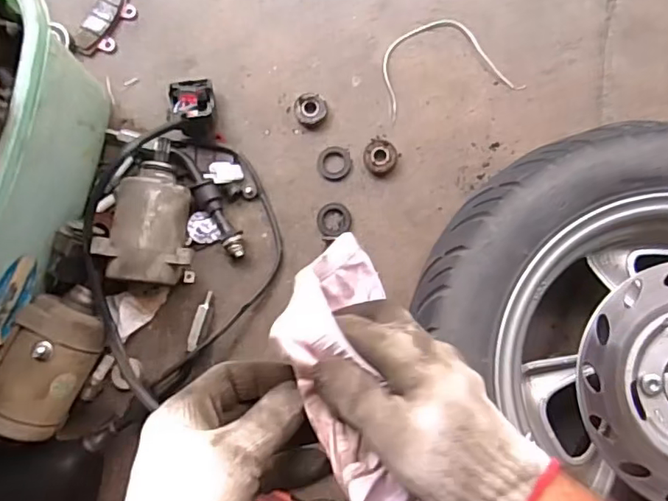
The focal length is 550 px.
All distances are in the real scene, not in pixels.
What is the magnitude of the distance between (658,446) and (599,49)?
14.47 inches

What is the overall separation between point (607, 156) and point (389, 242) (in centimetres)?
19.7

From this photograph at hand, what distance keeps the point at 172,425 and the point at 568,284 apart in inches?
13.79

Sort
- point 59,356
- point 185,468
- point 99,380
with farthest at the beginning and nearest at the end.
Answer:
point 99,380, point 59,356, point 185,468

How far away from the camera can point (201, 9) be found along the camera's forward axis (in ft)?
1.820

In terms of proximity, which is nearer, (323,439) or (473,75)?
(323,439)

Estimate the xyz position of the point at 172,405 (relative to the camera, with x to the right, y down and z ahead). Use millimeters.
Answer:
(-88, 86, 310)

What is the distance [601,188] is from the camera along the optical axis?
15.47 inches

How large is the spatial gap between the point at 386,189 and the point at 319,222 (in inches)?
2.75

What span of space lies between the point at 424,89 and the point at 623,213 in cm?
21.8

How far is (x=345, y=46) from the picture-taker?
532 mm

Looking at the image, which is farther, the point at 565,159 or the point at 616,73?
the point at 616,73

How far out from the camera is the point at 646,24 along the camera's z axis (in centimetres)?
51.0

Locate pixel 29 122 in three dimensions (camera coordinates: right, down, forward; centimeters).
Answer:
(-20.6, -8.7, 38.5)

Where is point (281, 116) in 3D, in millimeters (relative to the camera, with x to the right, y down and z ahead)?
(-50, -131, 532)

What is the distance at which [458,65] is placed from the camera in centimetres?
51.9

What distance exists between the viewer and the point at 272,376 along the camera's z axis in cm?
33.8

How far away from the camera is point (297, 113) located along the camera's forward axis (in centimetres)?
51.9

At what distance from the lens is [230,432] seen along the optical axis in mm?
289

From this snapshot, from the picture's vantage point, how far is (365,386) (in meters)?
0.283

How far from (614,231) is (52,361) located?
457mm

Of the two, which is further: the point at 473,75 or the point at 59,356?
the point at 473,75

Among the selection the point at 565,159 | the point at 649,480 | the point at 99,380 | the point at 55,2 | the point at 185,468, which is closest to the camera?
the point at 185,468
